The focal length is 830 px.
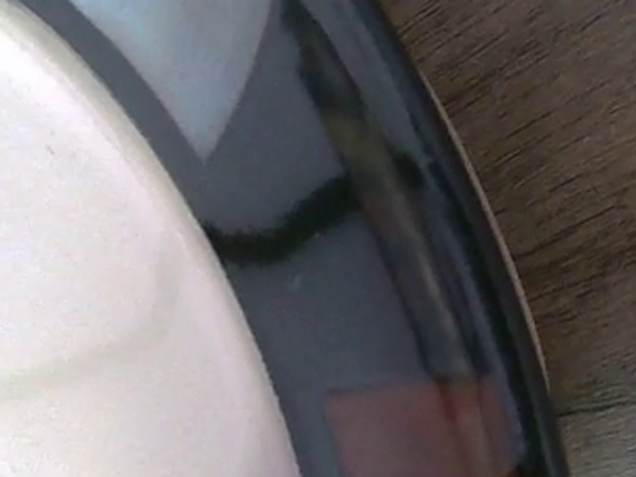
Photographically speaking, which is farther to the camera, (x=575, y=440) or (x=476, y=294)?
(x=575, y=440)

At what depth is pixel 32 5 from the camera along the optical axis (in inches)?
3.62

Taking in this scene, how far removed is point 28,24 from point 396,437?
0.06m

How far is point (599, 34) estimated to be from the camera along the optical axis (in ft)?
0.37

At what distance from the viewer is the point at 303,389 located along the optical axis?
0.08 m

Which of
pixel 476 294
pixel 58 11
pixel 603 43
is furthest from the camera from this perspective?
pixel 603 43

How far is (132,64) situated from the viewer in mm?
84

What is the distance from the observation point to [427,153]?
0.205ft

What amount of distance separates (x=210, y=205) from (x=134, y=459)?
0.05 metres

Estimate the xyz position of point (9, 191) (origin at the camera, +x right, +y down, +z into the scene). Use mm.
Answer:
(-41, -6, 120)

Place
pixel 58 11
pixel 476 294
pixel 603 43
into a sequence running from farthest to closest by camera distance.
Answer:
pixel 603 43 → pixel 58 11 → pixel 476 294

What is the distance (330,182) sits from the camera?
0.07 meters

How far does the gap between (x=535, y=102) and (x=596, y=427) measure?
0.05 m

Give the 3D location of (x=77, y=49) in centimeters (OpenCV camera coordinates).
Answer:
(-2.4, -1.9, 9.0)

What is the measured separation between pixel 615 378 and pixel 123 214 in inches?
2.82

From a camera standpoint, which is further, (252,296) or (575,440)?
(575,440)

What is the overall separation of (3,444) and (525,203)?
0.09 m

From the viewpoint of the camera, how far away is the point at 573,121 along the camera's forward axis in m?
0.12

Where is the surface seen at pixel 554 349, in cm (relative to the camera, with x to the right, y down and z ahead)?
(3.5, 1.6, 11.9)

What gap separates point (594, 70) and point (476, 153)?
21 millimetres

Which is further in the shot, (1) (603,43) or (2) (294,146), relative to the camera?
(1) (603,43)

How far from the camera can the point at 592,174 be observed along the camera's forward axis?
0.374 ft

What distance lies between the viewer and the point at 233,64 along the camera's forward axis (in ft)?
0.24
